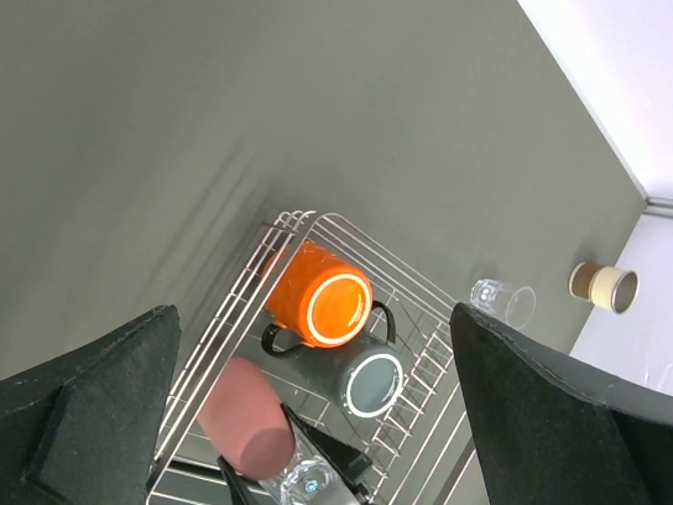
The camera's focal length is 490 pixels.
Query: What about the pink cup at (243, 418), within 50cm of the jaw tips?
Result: Yes
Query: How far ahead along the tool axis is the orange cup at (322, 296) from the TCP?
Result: 6.8in
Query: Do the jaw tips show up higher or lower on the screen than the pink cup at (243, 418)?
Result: Higher
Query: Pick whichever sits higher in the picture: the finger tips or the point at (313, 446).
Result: The finger tips
